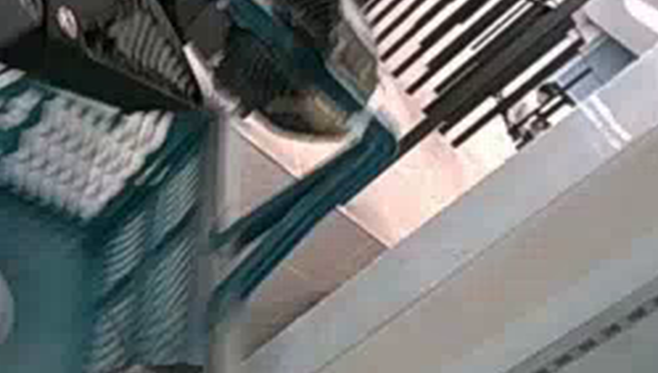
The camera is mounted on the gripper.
1. Pick the farther one: pixel [117, 78] or pixel [513, 289].
Pixel [513, 289].
2. I want to know how far pixel [537, 226] is from the camera. Write numbers in words.
Two hundred thirty-three millimetres.
3. camera distance: pixel [1, 22] less than pixel [646, 226]?
Yes.
4. Quick one: depth of pixel [598, 334]? Write numbers in words.
Two hundred sixty-six millimetres.
5. Measure how far pixel [117, 78] and pixel [537, 226] are from each other. Write numbers in words.
One hundred sixty-seven millimetres.
6. Give the 3D distance separating pixel [1, 22] and pixel [513, 289]. Write numbers in words.
Two hundred eight millimetres.
